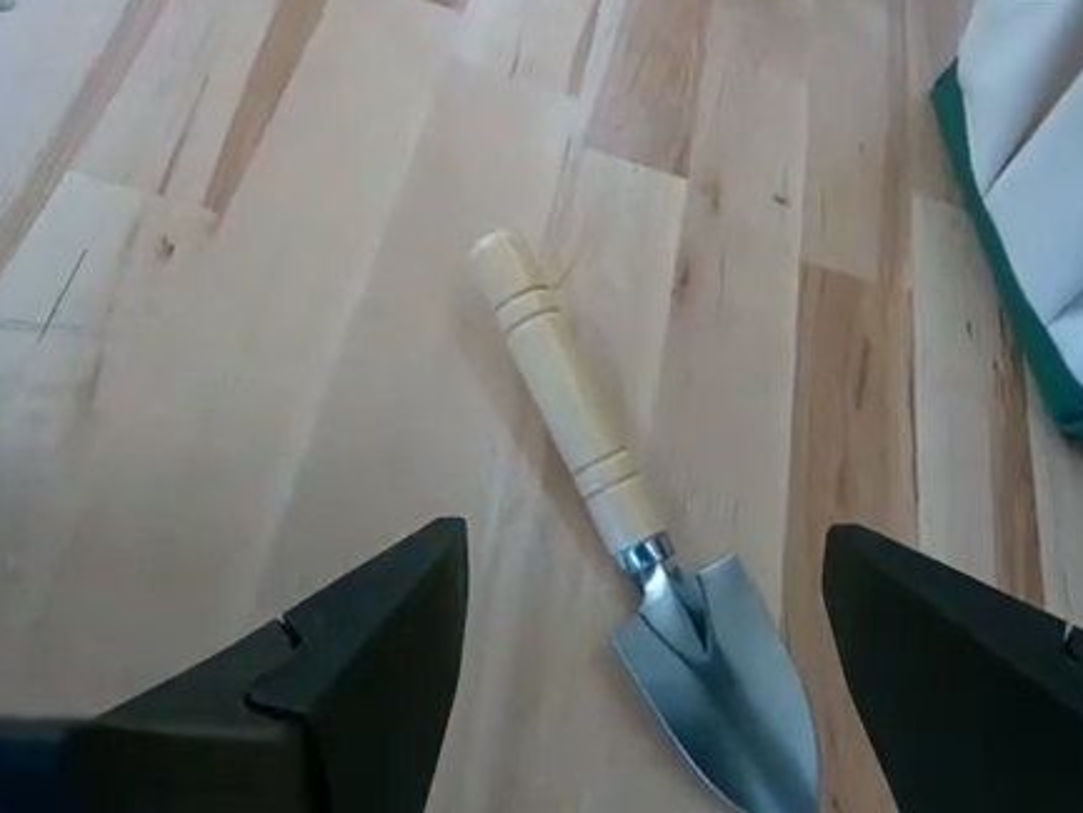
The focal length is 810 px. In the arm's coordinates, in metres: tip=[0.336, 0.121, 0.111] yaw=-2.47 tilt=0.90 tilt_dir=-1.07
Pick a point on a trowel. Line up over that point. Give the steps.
Trowel: pixel (636, 561)
Where the gripper would land: (536, 719)
Error right in the image ~ 0.023 m
Error up in the image ~ 0.038 m
Image right, in the arm's axes = (cos(yaw), sin(yaw)) = (cos(-2.47), sin(-2.47)) = (-0.783, -0.622)
Image up, in the arm's axes = (-sin(yaw), cos(yaw)) = (0.622, -0.783)
Move = error right * image right + error up * image up = 0.023 * (-0.783, -0.622) + 0.038 * (0.622, -0.783) = (0.006, -0.044) m
New position = tip + move = (0.336, 0.121) + (0.006, -0.044) = (0.342, 0.077) m
Length of the move = sqrt(0.006**2 + (-0.044)**2) = 0.044 m
Lined up before the move (within 0.02 m)? 0.044 >= 0.02, so no
